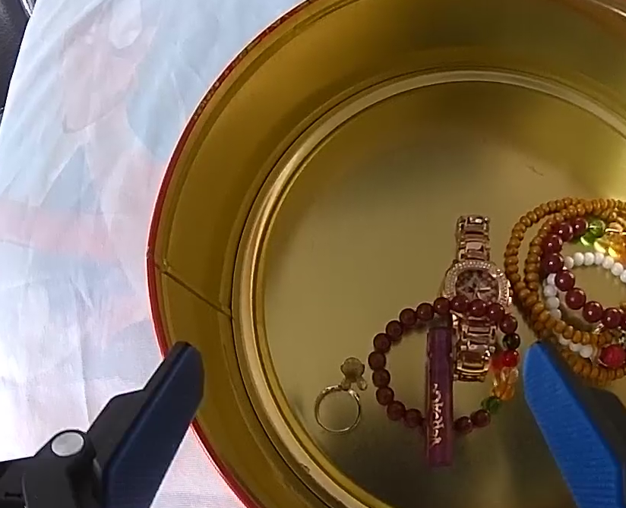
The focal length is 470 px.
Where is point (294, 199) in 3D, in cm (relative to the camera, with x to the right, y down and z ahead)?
(-0.9, -2.7, 23.3)

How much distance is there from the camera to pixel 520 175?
0.221 meters

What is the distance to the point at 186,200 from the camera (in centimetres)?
16.2

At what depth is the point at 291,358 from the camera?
0.673ft

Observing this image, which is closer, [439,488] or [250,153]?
[439,488]

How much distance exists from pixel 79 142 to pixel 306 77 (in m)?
0.164

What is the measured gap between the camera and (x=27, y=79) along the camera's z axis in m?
0.308

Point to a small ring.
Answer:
[337,405]

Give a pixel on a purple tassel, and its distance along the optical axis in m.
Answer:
[440,411], 0.175 m

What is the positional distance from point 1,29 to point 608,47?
2.514 ft

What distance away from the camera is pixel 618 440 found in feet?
0.223

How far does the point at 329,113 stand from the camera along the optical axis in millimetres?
243

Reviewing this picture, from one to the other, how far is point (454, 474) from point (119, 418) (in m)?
0.149

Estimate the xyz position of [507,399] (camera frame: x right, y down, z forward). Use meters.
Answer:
(0.083, 0.065, 0.184)

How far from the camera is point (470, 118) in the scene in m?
0.237

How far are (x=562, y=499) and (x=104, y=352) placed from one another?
230mm

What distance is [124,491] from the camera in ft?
0.241

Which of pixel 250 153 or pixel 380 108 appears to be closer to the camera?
pixel 250 153

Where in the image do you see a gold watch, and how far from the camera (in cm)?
[475, 286], 19.4 cm

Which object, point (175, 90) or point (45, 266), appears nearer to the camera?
point (45, 266)
